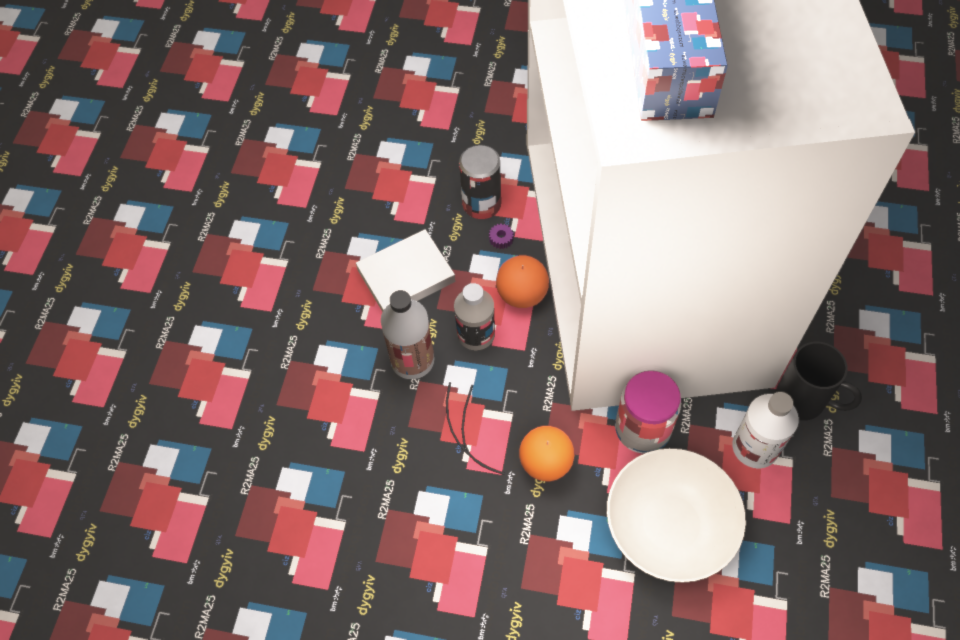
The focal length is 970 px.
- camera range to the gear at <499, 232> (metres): 1.62
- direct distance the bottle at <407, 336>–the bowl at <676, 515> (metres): 0.46
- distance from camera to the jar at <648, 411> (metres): 1.34
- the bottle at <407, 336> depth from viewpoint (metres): 1.39
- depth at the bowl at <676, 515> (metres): 1.38
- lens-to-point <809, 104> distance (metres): 0.98
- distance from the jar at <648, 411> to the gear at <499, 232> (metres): 0.44
